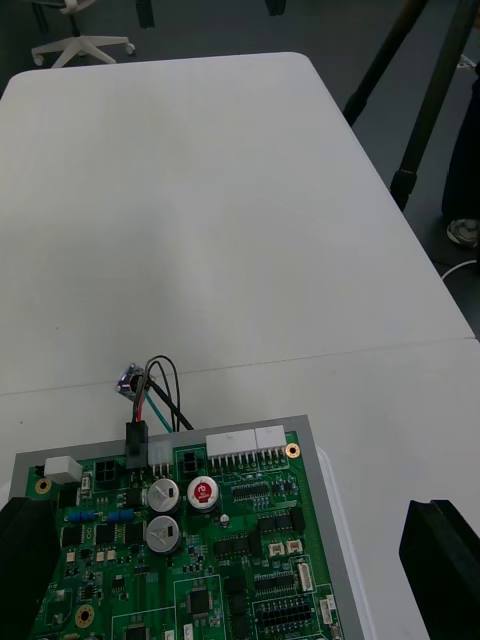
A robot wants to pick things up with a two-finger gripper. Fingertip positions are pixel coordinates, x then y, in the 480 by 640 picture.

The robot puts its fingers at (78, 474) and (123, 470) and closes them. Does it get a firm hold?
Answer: No

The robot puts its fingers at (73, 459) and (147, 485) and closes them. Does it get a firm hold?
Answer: No

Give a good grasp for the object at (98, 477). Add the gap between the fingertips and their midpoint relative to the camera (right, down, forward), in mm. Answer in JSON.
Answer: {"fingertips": [[104, 431], [115, 521]], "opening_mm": 56, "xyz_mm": [-77, 94, 241]}

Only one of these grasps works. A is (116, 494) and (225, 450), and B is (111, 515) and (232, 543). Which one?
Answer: B

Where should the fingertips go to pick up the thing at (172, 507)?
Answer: [[137, 564], [228, 473]]

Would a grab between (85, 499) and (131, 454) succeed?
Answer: No

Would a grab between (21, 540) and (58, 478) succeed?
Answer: No

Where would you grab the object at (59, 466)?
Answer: [[58, 505], [89, 448]]

